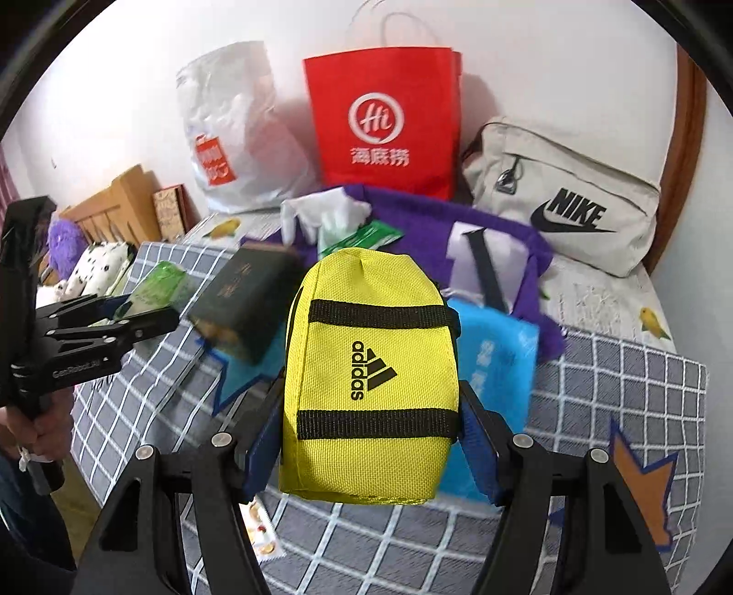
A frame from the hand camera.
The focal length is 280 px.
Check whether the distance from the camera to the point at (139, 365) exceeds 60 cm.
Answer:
Nope
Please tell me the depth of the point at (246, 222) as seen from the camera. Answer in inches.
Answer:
Close to 18.5 in.
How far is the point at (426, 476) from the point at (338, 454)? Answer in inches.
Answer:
1.3 in or so.
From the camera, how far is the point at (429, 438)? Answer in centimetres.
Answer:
I'd say 9.2 cm.
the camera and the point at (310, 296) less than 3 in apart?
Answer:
Nope
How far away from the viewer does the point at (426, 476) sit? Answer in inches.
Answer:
Maybe 3.4 in.
